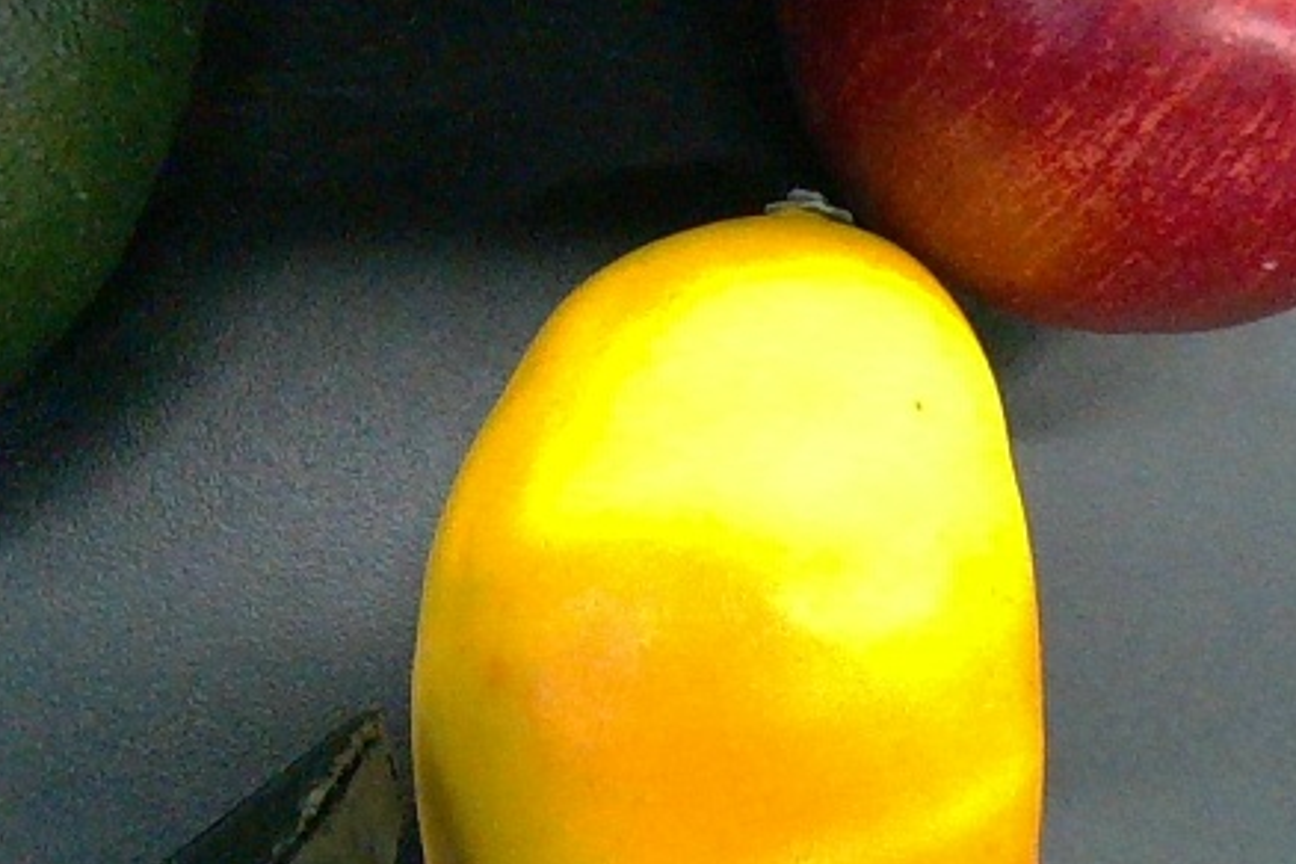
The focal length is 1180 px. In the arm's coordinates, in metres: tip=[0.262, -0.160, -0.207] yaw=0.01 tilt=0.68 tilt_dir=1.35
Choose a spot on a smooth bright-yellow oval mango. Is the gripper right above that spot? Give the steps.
Smooth bright-yellow oval mango: at (732, 702)
Spot straight below the gripper: (857, 743)
Error right in the picture ≈ -0.013 m
Error up in the picture ≈ 0.003 m
Picture right, in the arm's axes = (cos(yaw), sin(yaw)) = (cos(0.01), sin(0.01)) = (1.000, 0.010)
Picture up, in the arm's axes = (-sin(yaw), cos(yaw)) = (-0.010, 1.000)
Move = error right × picture right + error up × picture up = -0.013 × (1.000, 0.010) + 0.003 × (-0.010, 1.000) = (-0.013, 0.003) m
Target = tip + move = (0.262, -0.160) + (-0.013, 0.003) = (0.249, -0.157) m
Distance to move = √((-0.013)² + 0.003²) = 0.013 m
Lined up (within 0.02 m)? 0.013 < 0.02, so yes
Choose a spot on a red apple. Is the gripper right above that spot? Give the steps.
Red apple: at (1208, 19)
Spot straight below the gripper: (857, 743)
Error right in the picture ≈ 0.018 m
Error up in the picture ≈ 0.053 m
Picture right, in the arm's axes = (cos(yaw), sin(yaw)) = (cos(0.01), sin(0.01)) = (1.000, 0.010)
Picture up, in the arm's axes = (-sin(yaw), cos(yaw)) = (-0.010, 1.000)
Move = error right × picture right + error up × picture up = 0.018 × (1.000, 0.010) + 0.053 × (-0.010, 1.000) = (0.017, 0.053) m
Target = tip + move = (0.262, -0.160) + (0.017, 0.053) = (0.279, -0.107) m
Distance to move = √(0.017² + 0.053²) = 0.056 m
Lined up (within 0.02 m)? 0.056 ≥ 0.02, so no
